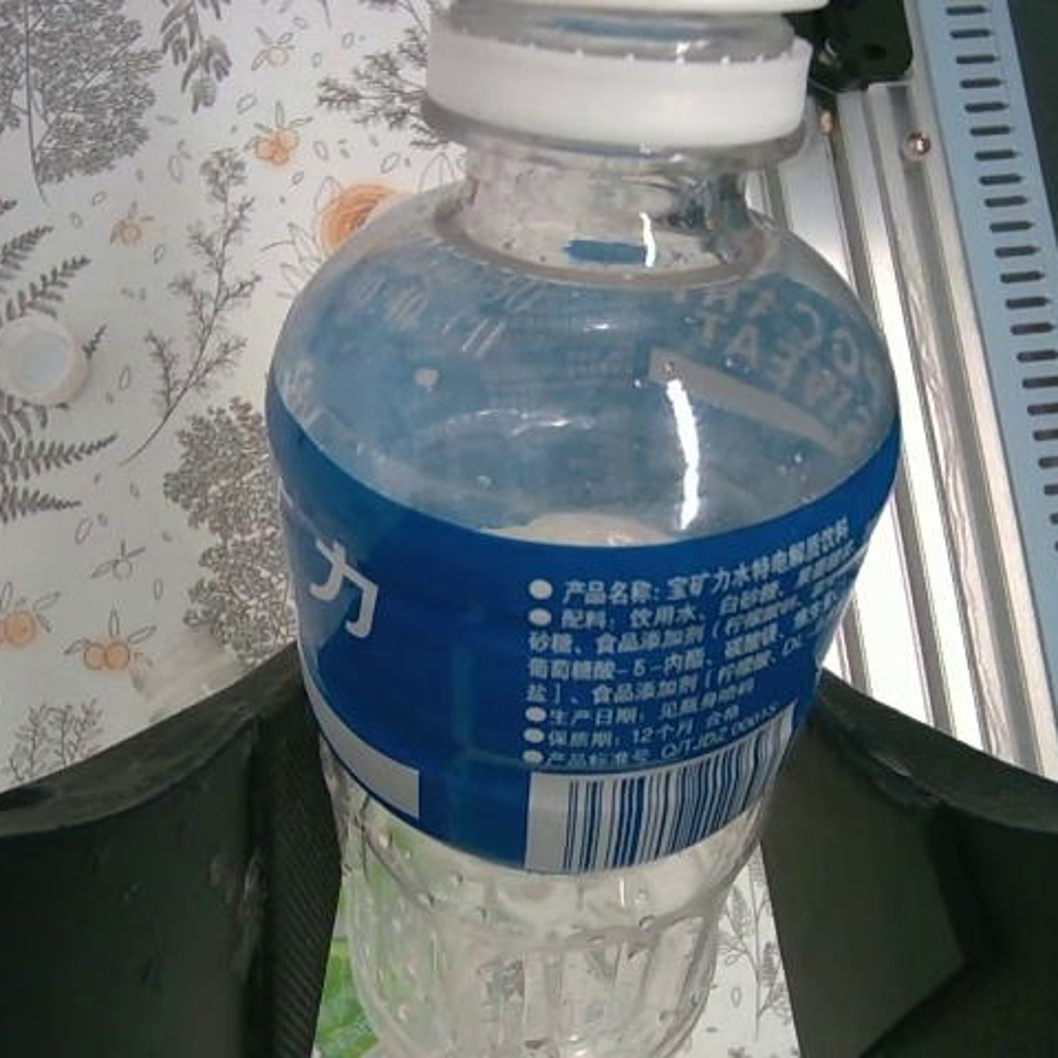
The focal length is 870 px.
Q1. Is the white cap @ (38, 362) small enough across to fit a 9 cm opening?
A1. yes

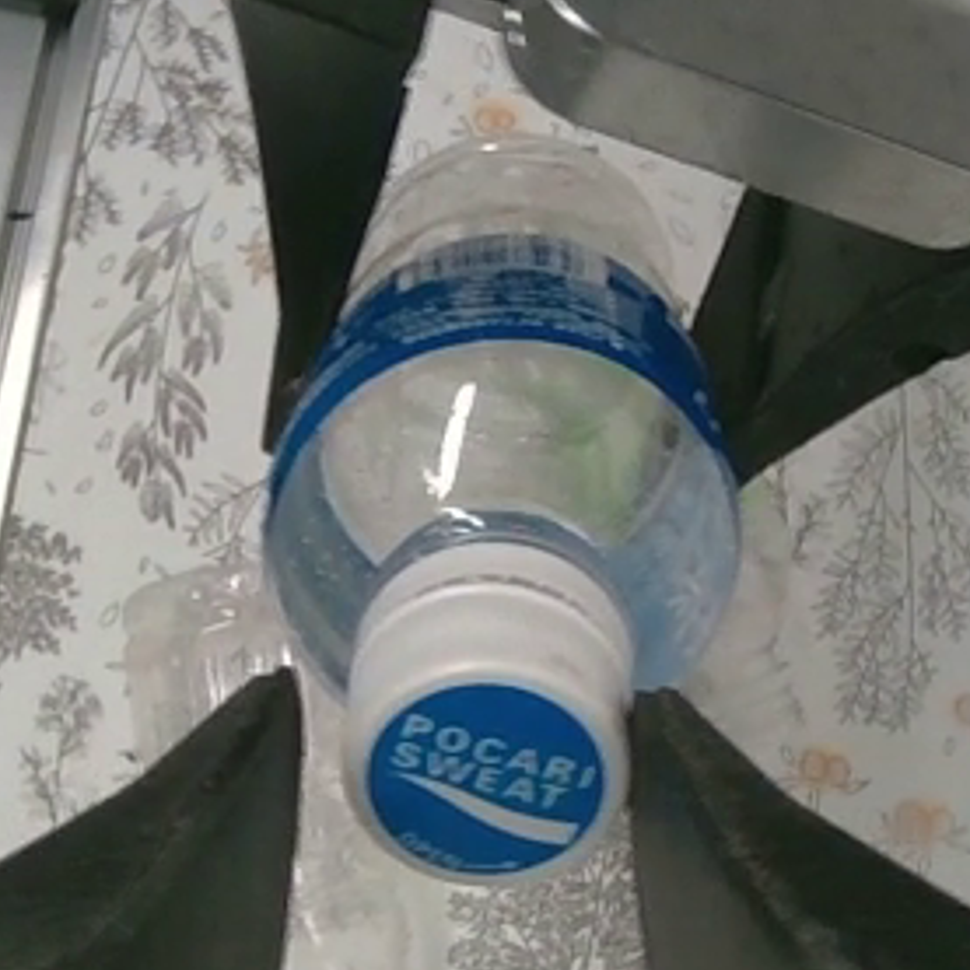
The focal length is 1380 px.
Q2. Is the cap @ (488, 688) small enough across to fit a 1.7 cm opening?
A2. no

